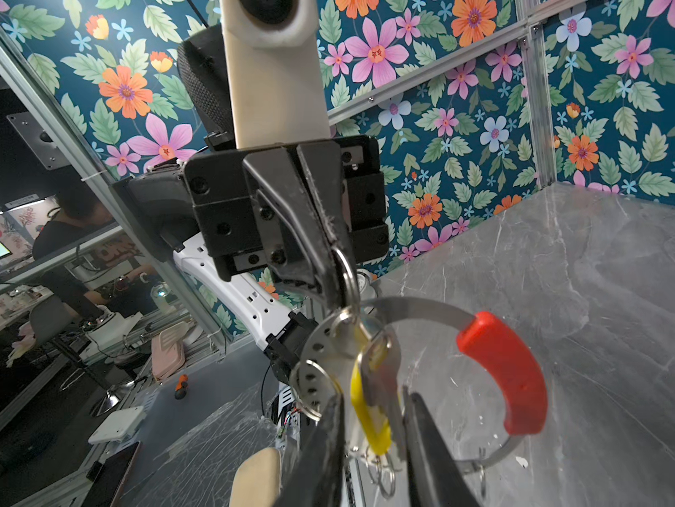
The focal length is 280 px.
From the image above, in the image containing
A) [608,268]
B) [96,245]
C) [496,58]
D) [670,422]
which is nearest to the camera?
[670,422]

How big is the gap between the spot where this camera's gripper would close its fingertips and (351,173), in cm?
11.7

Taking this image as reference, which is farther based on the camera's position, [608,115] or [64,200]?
[64,200]

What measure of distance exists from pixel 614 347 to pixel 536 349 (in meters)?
0.093

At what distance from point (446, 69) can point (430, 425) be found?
770mm

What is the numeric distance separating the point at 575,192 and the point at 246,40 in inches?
33.07

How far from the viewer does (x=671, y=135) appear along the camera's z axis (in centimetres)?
45.1

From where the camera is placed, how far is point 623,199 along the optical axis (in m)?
0.547

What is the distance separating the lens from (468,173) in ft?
2.506

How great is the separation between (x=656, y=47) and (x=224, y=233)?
0.755 metres

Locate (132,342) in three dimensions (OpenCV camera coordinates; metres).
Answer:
(-0.737, 0.301, 1.153)

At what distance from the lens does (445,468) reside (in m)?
0.059

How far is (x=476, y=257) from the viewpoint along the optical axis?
626 millimetres

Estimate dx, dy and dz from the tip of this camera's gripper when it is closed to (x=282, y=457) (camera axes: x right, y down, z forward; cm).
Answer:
(-9.0, 23.5, 34.9)

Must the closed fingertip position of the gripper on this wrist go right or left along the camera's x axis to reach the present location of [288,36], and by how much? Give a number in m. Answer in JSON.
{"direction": "left", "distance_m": 0.030}

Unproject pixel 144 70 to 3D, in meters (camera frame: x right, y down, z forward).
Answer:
(-0.377, -0.340, 0.607)

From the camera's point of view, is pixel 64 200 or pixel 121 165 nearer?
pixel 121 165

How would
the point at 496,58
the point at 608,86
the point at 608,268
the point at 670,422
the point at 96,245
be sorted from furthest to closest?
the point at 96,245, the point at 496,58, the point at 608,86, the point at 608,268, the point at 670,422

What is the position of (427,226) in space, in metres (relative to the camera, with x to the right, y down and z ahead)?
(0.269, -0.075, 0.806)

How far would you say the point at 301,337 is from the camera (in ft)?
1.520

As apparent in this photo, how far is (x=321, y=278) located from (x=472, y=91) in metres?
0.804

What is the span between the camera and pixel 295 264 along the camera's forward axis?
14.1cm

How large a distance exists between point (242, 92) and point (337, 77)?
59.5cm

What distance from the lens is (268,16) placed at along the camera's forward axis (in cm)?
11.2

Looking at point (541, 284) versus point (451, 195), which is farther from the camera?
point (451, 195)

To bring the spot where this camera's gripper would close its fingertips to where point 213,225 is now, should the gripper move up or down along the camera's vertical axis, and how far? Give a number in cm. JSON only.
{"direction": "up", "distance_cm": 6.1}

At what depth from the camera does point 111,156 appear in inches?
25.80
